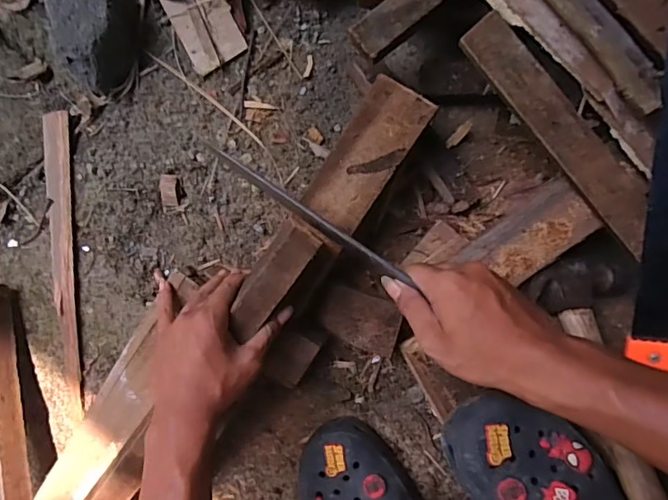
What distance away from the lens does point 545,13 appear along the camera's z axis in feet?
1.36

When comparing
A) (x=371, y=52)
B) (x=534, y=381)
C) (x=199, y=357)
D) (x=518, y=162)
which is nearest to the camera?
(x=534, y=381)

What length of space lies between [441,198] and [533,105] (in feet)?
0.44

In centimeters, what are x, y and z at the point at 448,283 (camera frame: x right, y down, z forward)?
(7.8, 2.4, 35.9)

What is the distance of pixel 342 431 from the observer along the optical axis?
50.1cm

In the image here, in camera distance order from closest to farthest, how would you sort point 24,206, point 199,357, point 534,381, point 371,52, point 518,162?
point 534,381
point 199,357
point 371,52
point 518,162
point 24,206

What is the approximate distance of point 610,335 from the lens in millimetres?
521

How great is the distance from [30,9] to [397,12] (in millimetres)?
450

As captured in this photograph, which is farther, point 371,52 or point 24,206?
point 24,206

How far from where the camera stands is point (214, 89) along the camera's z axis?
560 millimetres

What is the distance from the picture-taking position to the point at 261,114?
549 mm

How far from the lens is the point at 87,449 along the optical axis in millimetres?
499

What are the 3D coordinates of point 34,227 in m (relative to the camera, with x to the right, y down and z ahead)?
(-0.365, -0.027, 0.579)

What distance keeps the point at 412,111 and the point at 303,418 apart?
1.100 ft

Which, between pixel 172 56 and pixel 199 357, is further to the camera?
pixel 172 56

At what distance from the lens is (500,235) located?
45.9 cm

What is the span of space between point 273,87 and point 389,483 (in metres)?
0.43

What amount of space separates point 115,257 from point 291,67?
298 millimetres

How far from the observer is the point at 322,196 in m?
0.46

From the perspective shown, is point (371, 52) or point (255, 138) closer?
point (371, 52)

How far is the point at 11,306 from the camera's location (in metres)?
0.55

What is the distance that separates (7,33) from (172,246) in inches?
13.46

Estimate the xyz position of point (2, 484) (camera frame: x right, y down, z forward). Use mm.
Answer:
(-342, 242, 480)
